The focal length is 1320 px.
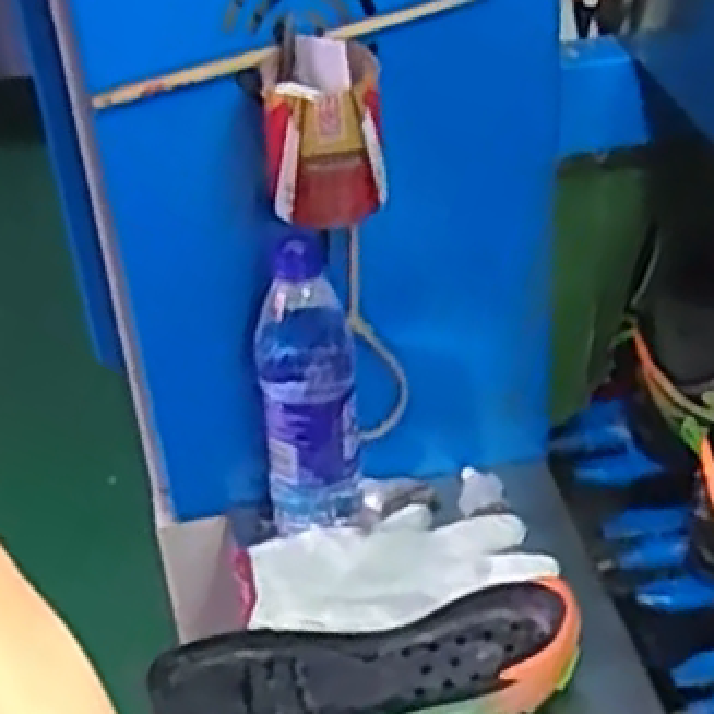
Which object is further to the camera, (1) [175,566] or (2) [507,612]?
(1) [175,566]

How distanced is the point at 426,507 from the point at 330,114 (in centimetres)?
31.5

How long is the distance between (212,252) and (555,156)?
0.231 metres

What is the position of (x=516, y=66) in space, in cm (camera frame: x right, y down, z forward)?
(9.8, -17.9, 81.9)

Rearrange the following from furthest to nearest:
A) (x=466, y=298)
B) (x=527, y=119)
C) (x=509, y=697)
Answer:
(x=466, y=298) > (x=527, y=119) > (x=509, y=697)

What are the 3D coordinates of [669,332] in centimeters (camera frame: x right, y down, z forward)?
(22.8, -1.7, 96.5)

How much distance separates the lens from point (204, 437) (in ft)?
3.078

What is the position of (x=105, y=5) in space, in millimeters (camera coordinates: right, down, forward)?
(-182, -254, 958)

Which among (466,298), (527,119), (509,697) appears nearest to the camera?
(509,697)

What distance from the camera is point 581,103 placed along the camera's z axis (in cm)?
81.3

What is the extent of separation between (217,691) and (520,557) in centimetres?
21.5

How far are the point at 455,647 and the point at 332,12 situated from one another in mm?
380

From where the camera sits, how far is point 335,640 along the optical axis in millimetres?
795

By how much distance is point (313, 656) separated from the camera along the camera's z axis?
0.790 m

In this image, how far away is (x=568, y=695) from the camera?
0.798 m

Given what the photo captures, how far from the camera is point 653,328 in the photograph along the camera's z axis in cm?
97.0

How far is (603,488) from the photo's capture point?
0.986m

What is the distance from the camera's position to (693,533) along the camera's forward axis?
2.946 feet

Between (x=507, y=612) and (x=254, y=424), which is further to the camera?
(x=254, y=424)

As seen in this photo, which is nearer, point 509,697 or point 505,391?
point 509,697

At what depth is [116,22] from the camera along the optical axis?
0.963 meters

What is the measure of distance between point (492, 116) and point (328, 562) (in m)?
0.303
